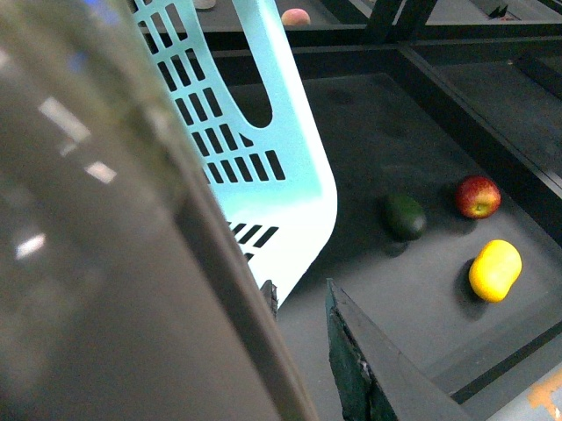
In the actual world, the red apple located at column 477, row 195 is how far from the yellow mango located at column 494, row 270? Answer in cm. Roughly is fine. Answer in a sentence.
The distance of the red apple located at column 477, row 195 from the yellow mango located at column 494, row 270 is about 15 cm.

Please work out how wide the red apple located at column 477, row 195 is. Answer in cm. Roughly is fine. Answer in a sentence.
The red apple located at column 477, row 195 is approximately 8 cm in width.

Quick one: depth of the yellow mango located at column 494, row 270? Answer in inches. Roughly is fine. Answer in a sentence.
From where the picture was taken, the yellow mango located at column 494, row 270 is about 21 in away.

